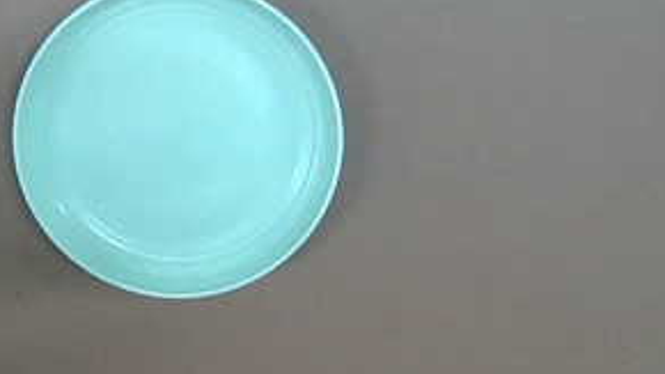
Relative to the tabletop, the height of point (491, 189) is 0.0 centimeters.
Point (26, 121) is 1.8 centimeters above the tabletop.
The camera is 54.1 centimeters above the tabletop.
